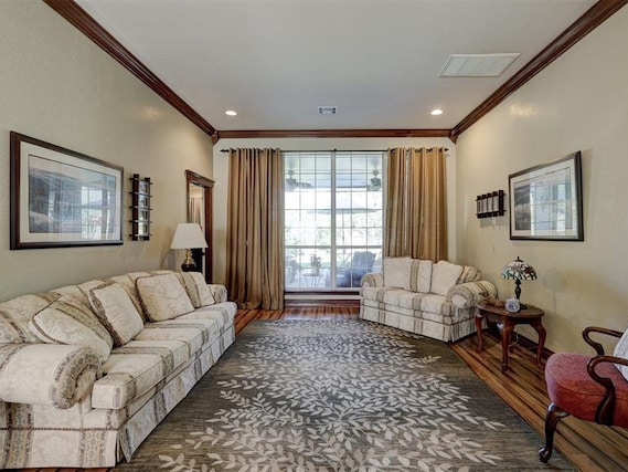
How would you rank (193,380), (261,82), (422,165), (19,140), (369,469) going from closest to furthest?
(369,469) < (19,140) < (193,380) < (261,82) < (422,165)

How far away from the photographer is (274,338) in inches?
154

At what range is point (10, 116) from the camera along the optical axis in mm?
2136

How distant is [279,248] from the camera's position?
5372 millimetres

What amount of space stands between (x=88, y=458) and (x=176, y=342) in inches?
31.2

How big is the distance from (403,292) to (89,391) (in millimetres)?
3561

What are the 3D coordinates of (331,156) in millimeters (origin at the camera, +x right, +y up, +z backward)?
(320, 1391, -5566)

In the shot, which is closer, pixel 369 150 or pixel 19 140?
pixel 19 140

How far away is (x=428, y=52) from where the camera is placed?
297 centimetres

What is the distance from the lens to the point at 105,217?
2.97 m

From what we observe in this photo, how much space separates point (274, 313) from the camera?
515 centimetres

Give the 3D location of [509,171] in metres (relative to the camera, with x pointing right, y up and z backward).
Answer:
(2.34, 0.77, -3.72)

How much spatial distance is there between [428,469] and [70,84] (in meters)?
3.66

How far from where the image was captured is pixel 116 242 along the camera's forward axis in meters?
3.12

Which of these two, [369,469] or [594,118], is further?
[594,118]

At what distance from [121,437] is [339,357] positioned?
1994 mm

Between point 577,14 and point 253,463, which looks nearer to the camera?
point 253,463

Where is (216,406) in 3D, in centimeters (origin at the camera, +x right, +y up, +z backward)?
(-72, -127, -242)

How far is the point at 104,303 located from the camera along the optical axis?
236cm

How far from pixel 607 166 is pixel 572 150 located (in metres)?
0.42

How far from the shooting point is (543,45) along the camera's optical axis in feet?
9.35

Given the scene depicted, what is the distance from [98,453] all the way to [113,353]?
0.60 meters

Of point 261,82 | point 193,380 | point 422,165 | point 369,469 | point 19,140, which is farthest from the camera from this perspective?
point 422,165
